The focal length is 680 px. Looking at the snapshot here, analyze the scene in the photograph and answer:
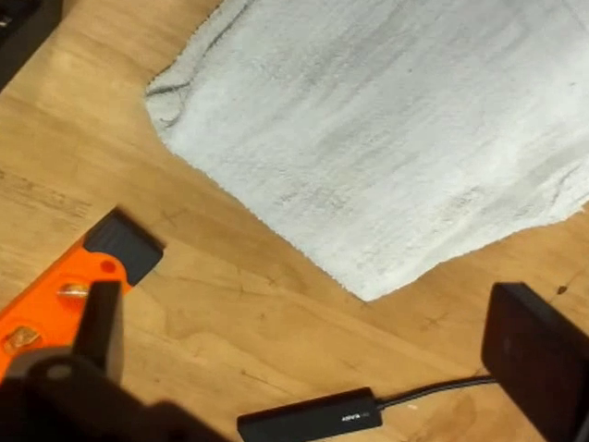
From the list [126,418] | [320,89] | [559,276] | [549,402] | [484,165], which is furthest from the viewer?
[559,276]

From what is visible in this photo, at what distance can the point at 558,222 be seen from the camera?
39.6cm

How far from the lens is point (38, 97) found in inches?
13.50

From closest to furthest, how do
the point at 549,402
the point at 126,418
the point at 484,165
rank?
the point at 126,418 < the point at 549,402 < the point at 484,165

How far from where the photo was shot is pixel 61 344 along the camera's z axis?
40.2cm

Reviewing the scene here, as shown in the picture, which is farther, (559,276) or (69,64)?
(559,276)

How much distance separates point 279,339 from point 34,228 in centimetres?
16.8

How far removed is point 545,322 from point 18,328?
334mm

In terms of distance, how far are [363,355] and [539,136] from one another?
173mm

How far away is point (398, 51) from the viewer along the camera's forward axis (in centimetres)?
32.6

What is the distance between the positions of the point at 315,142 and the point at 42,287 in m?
0.18

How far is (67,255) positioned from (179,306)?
79 millimetres

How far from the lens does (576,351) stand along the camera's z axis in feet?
0.45

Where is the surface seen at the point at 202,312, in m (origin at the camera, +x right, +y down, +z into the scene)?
(-0.058, 0.057, 0.423)

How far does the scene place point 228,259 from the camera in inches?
15.84

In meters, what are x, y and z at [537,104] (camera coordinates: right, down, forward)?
(0.112, -0.055, 0.343)

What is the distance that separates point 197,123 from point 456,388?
251 millimetres

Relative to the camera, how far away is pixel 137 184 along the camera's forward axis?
373 millimetres

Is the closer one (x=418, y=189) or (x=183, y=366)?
(x=418, y=189)

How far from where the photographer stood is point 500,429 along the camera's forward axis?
1.580 ft

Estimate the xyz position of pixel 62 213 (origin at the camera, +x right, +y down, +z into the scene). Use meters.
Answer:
(-0.135, -0.005, 0.380)

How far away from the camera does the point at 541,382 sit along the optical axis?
148 mm

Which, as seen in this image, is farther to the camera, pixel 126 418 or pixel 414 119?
pixel 414 119
